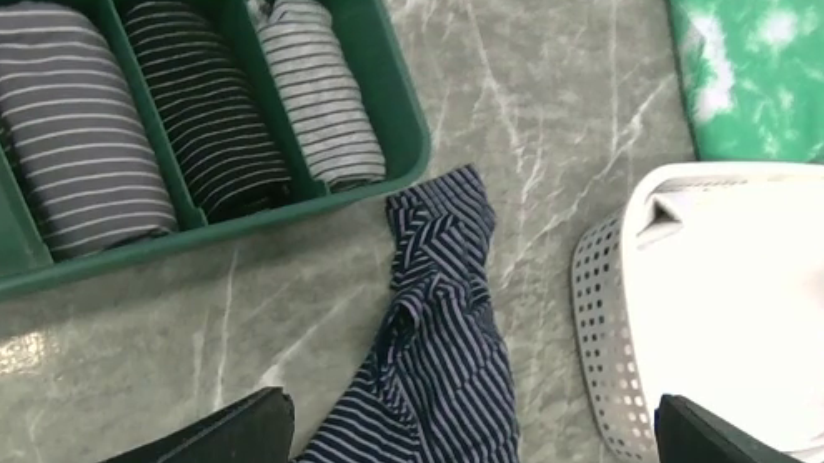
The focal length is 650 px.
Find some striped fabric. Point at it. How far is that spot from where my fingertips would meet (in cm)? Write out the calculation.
Where the fingertips would meet: at (472, 406), depth ≈ 14.9 cm
Striped fabric: at (228, 157), depth ≈ 30.3 cm
Forward = object depth - fingertip depth = 30.3 - 14.9 = 15.4 cm
Right of the fingertips ≈ -12.0 cm
Down from the fingertips ≈ -9.8 cm
Distance = √(forward² + right² + down²) = √(15.4² + (-12.0)² + (-9.8)²) = 21.8 cm
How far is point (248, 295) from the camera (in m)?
0.363
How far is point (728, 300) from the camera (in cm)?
50.6
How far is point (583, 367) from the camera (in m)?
0.500
